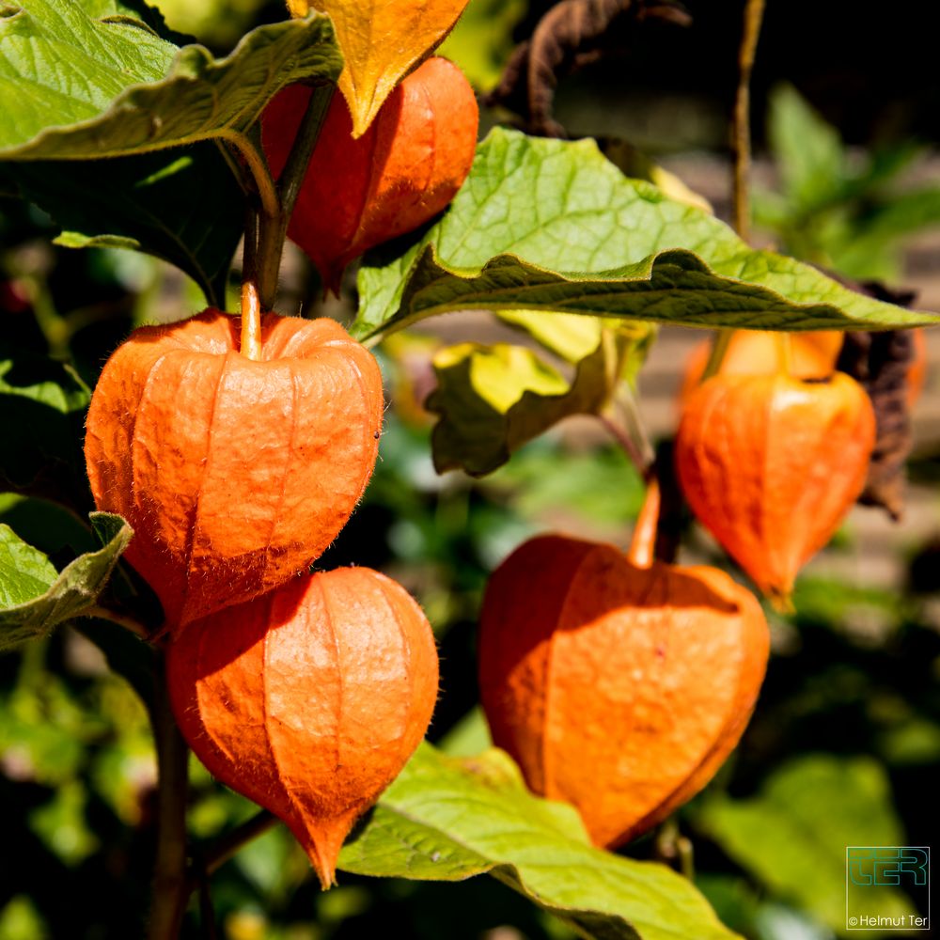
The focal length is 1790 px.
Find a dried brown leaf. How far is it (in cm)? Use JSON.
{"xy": [885, 400], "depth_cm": 41.0}
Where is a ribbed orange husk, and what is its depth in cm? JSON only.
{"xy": [307, 697], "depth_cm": 28.0}
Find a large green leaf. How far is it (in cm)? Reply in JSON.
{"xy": [597, 256], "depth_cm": 32.7}
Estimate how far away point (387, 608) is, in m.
0.287
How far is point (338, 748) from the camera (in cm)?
28.3
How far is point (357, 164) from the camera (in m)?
0.295
